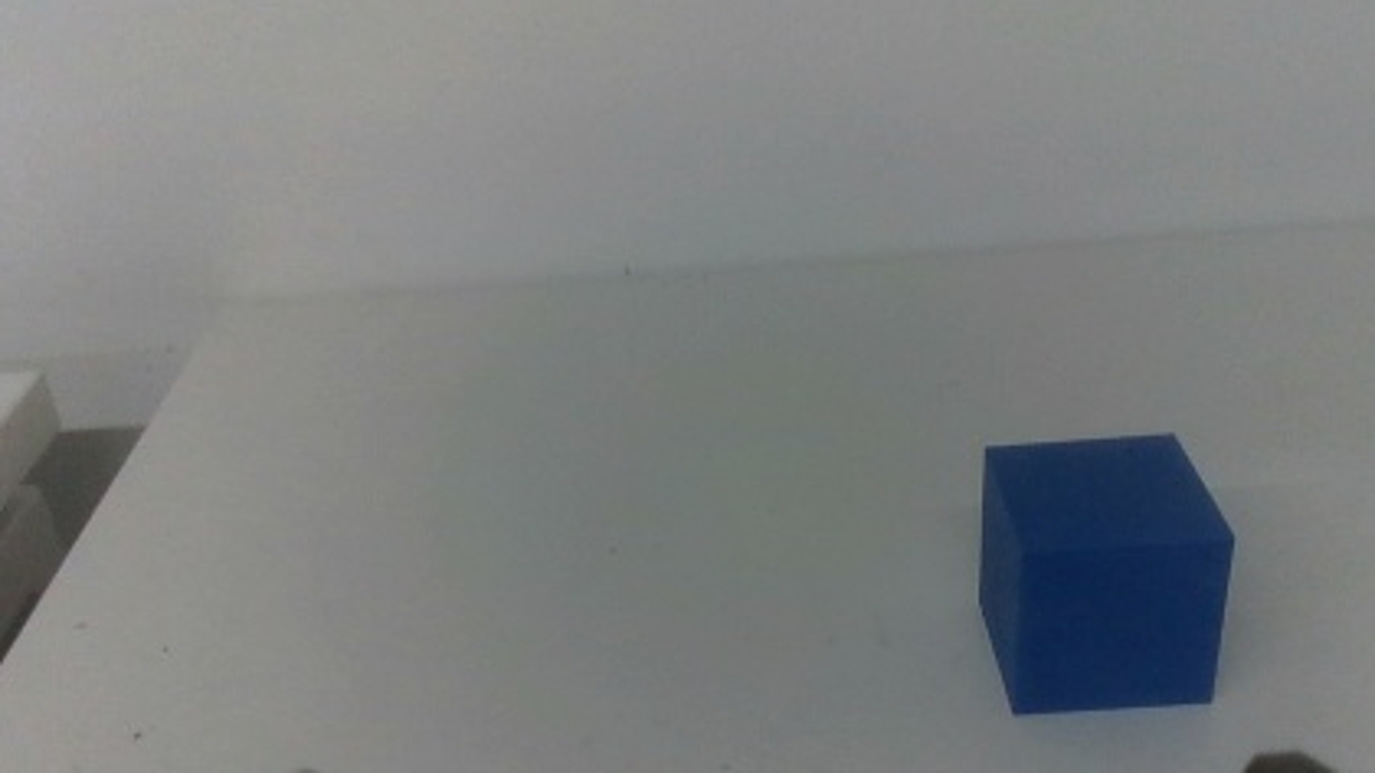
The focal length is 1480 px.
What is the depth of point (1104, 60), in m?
0.580
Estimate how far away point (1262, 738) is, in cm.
35.9
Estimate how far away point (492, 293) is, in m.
0.610
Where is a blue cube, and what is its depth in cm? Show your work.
Pixel: (1108, 542)
Edges: (1098, 439), (1114, 707)
Size in the image = sqrt((1114 - 1098)^2 + (707 - 439)^2) = 268 px
True size ≈ 6.9 cm
Depth = focal length * true size / size in the image = 1480 * 6.9 / 268 = 38.1 cm
